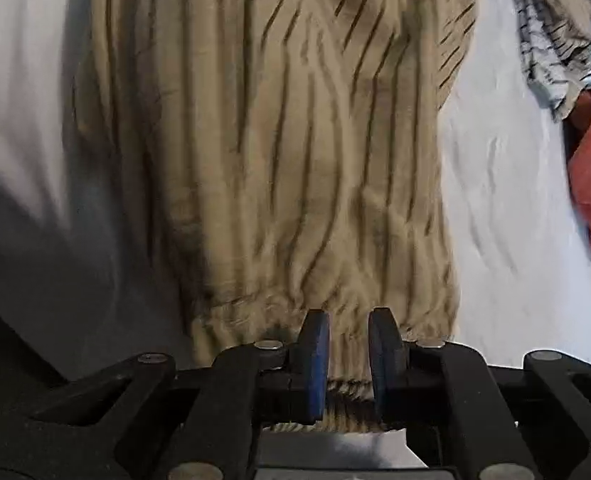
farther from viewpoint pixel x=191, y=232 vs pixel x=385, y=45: Pixel x=385, y=45
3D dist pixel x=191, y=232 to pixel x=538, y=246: 45.7 cm
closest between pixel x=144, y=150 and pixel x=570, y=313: Pixel x=144, y=150
